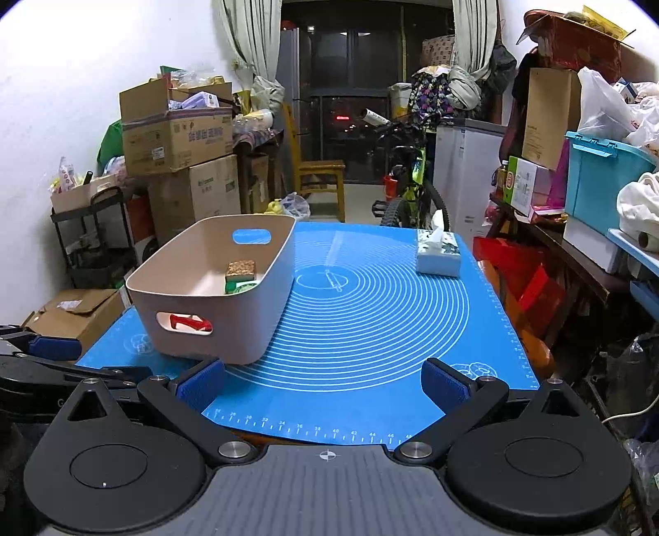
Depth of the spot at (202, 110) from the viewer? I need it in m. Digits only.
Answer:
1.03
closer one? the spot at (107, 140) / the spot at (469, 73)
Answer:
spot at (107, 140)
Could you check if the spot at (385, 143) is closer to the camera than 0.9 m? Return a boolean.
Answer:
false
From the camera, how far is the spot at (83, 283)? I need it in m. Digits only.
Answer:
1.05
